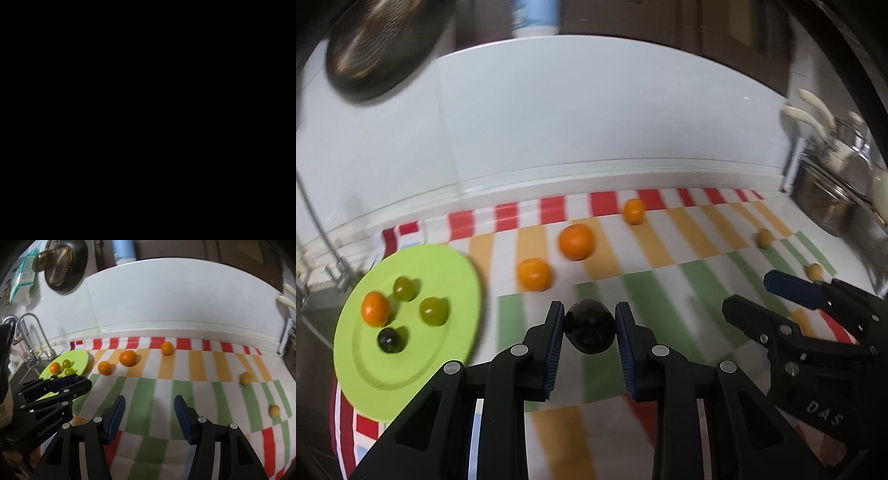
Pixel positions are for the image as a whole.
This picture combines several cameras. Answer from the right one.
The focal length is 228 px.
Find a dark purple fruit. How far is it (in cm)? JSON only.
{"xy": [589, 327], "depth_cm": 10.9}
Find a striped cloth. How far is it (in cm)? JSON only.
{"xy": [666, 296], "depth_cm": 21.3}
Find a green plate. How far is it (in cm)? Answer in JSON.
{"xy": [418, 266], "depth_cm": 22.3}
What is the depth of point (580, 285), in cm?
22.4
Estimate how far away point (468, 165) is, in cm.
26.5
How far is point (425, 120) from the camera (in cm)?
20.0
